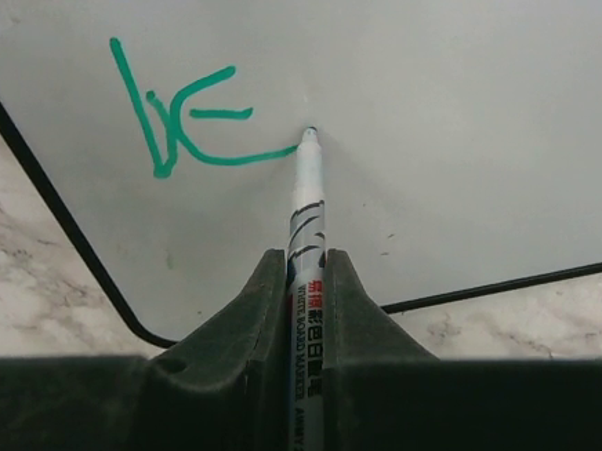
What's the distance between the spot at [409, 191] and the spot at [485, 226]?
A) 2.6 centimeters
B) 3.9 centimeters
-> B)
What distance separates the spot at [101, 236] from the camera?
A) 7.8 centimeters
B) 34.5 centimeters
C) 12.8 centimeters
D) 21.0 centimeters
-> D)
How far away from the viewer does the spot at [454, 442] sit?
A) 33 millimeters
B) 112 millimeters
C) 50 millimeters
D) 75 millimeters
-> A)
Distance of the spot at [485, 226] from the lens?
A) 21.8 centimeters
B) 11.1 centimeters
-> A)
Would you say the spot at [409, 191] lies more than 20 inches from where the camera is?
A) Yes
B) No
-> B)
